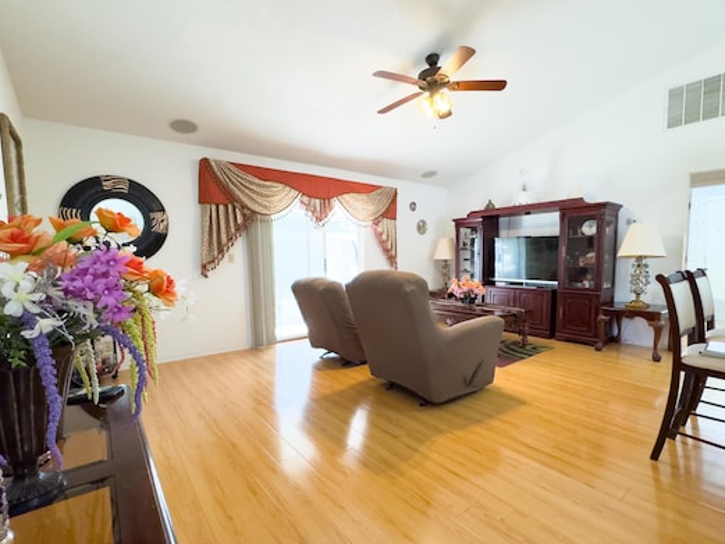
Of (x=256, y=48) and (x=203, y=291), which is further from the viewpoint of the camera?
(x=203, y=291)

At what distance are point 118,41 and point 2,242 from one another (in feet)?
9.17

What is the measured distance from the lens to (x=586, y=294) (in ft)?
13.5

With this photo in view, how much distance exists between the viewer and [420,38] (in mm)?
2973

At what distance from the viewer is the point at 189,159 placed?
4.10m

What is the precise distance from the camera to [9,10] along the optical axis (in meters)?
2.40

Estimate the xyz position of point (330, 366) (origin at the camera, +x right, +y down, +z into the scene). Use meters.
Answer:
(-0.31, 0.96, 3.60)

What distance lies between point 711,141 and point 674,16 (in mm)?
1317

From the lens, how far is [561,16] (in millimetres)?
2930

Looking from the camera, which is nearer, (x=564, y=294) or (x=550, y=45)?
(x=550, y=45)

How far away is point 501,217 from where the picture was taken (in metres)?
5.38

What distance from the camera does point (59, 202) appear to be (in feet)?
11.4

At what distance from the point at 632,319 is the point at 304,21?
4602mm

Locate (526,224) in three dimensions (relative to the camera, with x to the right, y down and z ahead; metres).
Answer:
(2.36, -0.66, 5.10)

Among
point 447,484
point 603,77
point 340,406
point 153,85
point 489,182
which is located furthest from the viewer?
point 489,182

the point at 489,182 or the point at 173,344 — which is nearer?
the point at 173,344

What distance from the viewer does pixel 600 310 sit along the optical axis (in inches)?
155

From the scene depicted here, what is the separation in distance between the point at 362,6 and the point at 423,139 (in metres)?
2.17

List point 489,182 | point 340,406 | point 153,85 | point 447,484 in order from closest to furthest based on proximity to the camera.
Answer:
point 447,484, point 340,406, point 153,85, point 489,182

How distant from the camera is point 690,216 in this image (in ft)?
12.2

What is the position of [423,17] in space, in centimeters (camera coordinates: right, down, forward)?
(47, -188, 278)

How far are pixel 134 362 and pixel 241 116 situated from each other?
11.3 feet

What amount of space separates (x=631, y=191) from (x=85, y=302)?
5130 millimetres
